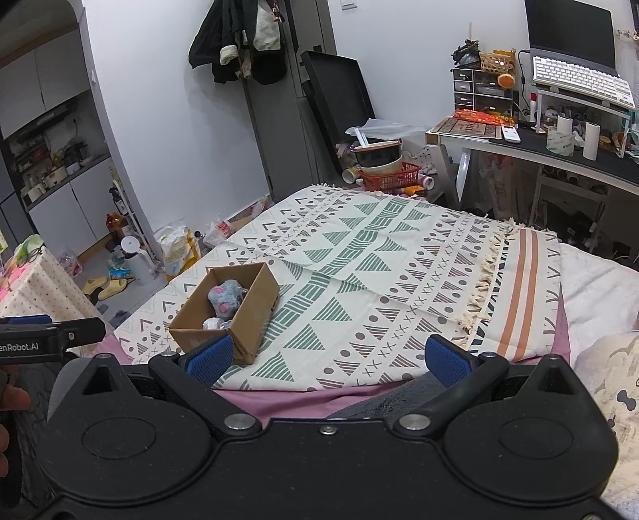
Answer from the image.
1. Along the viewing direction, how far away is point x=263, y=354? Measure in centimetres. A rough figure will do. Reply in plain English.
Point x=263, y=354 has a depth from the camera of 52cm.
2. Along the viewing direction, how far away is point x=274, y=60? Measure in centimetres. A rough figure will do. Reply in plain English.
Point x=274, y=60 has a depth from the camera of 133cm.
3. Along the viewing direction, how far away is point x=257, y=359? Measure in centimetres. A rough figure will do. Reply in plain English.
Point x=257, y=359 has a depth from the camera of 51cm.
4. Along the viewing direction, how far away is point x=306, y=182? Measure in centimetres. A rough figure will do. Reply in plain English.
Point x=306, y=182 has a depth from the camera of 186cm.
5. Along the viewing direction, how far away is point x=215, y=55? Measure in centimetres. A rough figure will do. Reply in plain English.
Point x=215, y=55 has a depth from the camera of 123cm.
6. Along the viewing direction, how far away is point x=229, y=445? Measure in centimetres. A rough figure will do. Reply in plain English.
Point x=229, y=445 has a depth from the camera of 5cm.
